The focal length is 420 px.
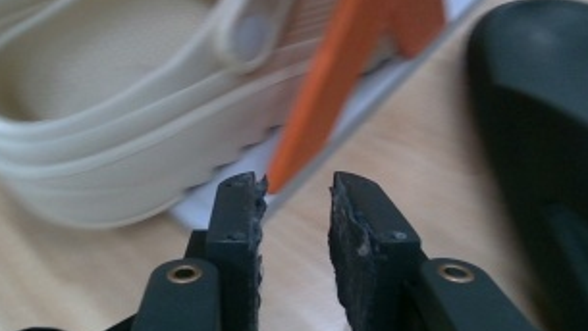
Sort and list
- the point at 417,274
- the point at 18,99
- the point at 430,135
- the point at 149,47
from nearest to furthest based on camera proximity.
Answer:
the point at 417,274 → the point at 18,99 → the point at 149,47 → the point at 430,135

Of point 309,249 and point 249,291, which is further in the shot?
point 309,249

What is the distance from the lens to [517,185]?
0.550 ft

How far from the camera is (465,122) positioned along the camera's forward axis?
0.210m

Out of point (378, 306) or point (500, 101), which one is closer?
point (378, 306)

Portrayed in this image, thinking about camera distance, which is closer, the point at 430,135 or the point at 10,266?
the point at 10,266

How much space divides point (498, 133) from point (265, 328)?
4.85 inches

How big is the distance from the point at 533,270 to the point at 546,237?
0.68 inches

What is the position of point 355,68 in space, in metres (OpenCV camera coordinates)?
(0.024, -0.038, 0.169)

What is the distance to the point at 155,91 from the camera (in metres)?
0.137

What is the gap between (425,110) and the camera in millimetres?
216

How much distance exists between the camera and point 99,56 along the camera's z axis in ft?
0.580

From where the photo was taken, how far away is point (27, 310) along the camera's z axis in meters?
0.157

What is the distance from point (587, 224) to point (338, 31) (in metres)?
0.107

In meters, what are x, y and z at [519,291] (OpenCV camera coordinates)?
(0.083, 0.047, 0.159)

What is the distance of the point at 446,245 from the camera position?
172 millimetres

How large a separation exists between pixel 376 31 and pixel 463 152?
0.239 ft

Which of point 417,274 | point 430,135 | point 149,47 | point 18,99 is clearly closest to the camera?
point 417,274

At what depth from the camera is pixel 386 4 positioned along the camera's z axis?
0.160 m

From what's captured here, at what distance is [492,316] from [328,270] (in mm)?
107

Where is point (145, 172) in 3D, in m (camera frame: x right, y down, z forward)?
(-0.053, 0.002, 0.147)

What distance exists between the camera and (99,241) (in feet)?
0.577

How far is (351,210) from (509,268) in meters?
0.111
